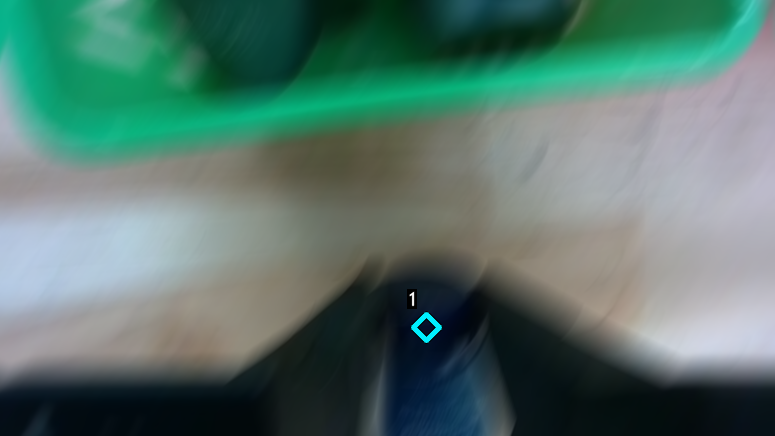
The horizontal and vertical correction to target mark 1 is 1 mm left and 5 mm down.
